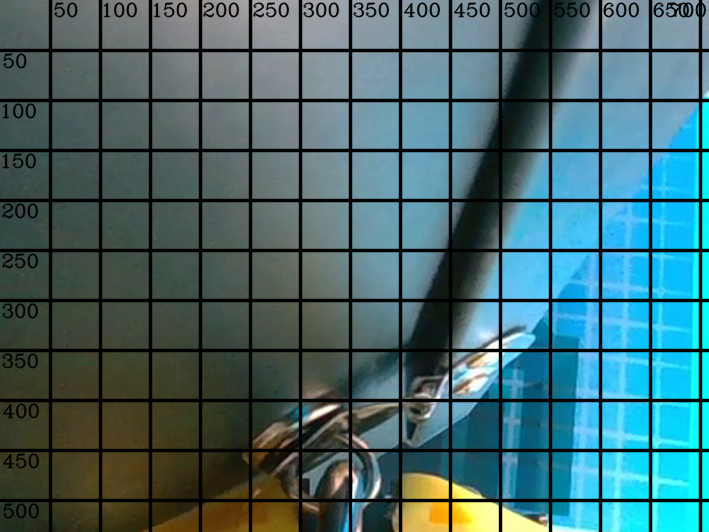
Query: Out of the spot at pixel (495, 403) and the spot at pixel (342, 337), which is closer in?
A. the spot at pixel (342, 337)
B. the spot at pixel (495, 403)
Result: A
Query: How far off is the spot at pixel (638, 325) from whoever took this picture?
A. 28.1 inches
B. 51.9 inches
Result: A
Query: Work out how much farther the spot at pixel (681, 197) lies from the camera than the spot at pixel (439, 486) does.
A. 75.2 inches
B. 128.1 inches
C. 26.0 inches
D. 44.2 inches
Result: C
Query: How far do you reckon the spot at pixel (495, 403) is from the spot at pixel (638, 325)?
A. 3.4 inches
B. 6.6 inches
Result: B
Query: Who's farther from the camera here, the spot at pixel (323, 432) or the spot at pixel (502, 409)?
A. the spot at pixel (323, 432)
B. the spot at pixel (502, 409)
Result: B
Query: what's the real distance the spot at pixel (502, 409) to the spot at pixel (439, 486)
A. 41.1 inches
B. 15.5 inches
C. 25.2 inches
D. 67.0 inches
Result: C
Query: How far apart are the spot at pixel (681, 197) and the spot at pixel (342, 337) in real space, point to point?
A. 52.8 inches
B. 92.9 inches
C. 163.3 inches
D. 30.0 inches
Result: D
